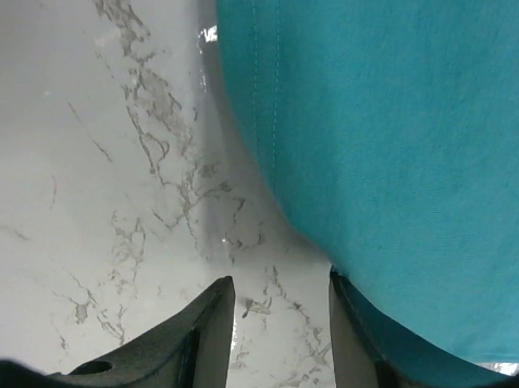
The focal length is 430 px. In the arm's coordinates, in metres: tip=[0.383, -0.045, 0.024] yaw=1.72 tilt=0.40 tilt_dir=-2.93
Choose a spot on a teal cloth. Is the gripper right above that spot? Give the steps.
Teal cloth: pixel (431, 117)
Where the gripper would land: (280, 266)
Gap right in the picture ≈ 0.047 m
Gap up in the picture ≈ 0.057 m
Picture right, in the arm's axes = (cos(yaw), sin(yaw)) = (cos(1.72), sin(1.72)) = (-0.149, 0.989)
Picture up, in the arm's axes = (-sin(yaw), cos(yaw)) = (-0.989, -0.149)
Move = gap right × picture right + gap up × picture up = 0.047 × (-0.149, 0.989) + 0.057 × (-0.989, -0.149) = (-0.063, 0.038) m
Target = tip + move = (0.383, -0.045) + (-0.063, 0.038) = (0.320, -0.007) m
Length of the move = √((-0.063)² + 0.038²) = 0.074 m
Lined up (within 0.02 m)? 0.074 ≥ 0.02, so no
